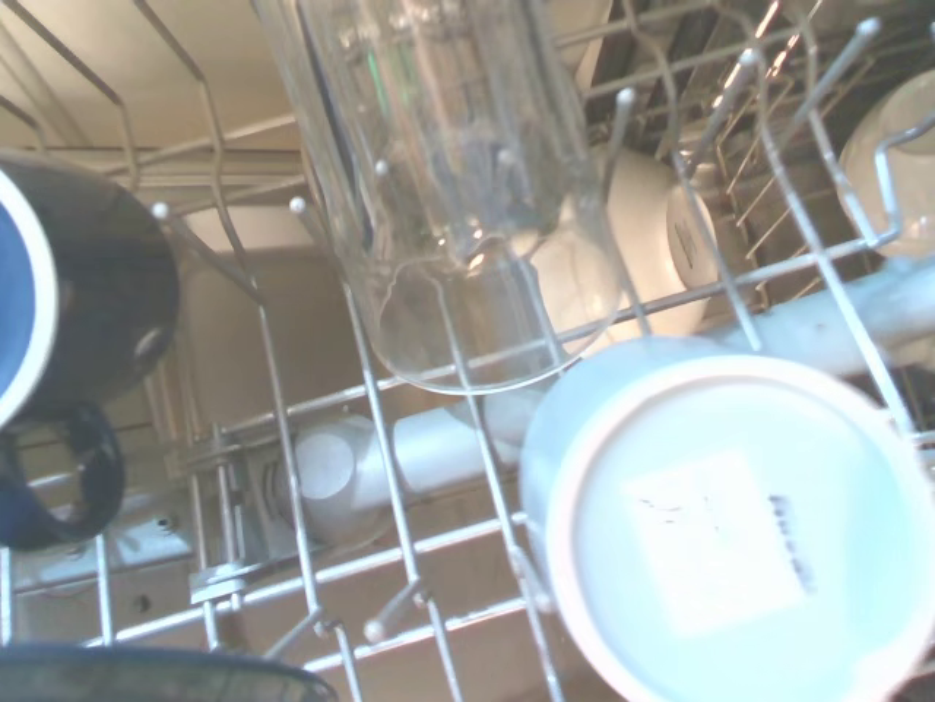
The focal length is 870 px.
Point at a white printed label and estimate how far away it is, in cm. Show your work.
Pixel: (709, 534)
Opposite edges: (685, 465), (742, 620)
Apparent span = √((742 − 685)² + (620 − 465)²) = 165 px
True span ≈ 3.2 cm
Distance from the camera = focal length × true span / apparent span = 870 × 3.2 / 165 = 16.9 cm
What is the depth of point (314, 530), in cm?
29.5
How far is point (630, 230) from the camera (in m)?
0.547
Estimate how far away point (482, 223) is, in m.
0.238
